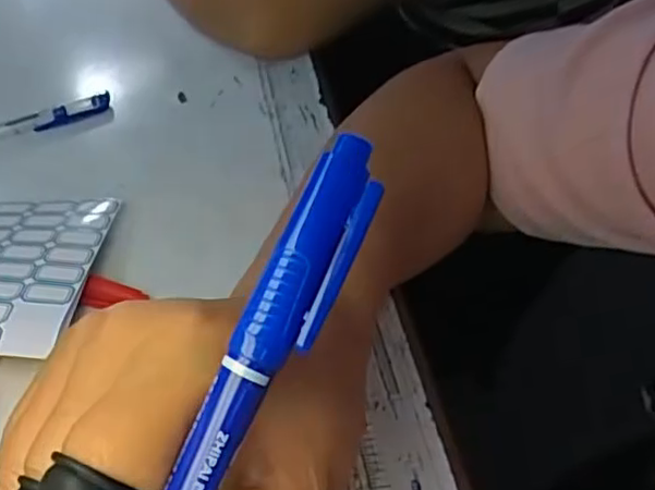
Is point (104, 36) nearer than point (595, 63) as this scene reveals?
No

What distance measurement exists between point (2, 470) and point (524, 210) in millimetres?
250

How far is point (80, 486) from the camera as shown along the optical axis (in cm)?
12.0

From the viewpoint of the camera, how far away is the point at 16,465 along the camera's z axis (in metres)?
0.144

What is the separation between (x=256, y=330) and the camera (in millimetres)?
131

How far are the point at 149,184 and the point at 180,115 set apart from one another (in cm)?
5.9

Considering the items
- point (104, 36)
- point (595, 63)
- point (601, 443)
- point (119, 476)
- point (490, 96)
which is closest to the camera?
point (119, 476)

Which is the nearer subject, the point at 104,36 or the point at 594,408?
the point at 594,408

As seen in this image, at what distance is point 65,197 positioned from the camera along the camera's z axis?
0.350 meters

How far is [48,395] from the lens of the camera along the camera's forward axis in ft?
0.493

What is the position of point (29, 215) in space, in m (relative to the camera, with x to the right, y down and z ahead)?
(-0.152, -0.016, 0.336)

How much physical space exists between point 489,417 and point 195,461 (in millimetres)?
519

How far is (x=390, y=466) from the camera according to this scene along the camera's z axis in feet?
0.878

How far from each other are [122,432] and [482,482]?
52.9 cm

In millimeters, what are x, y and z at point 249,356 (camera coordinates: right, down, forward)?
(-15, 21, 130)

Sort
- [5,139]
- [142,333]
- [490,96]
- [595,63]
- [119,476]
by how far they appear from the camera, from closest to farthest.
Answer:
[119,476] < [142,333] < [595,63] < [490,96] < [5,139]

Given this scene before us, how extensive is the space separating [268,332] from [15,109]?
2.343ft

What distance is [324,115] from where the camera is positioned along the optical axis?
41.4 centimetres

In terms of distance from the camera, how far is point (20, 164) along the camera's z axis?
0.375 meters

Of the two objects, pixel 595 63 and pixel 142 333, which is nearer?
pixel 142 333

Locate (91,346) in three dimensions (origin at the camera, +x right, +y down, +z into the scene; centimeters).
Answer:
(-5.4, 2.3, 15.3)

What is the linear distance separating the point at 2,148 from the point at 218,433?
31.8 cm

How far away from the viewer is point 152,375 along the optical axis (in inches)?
5.34
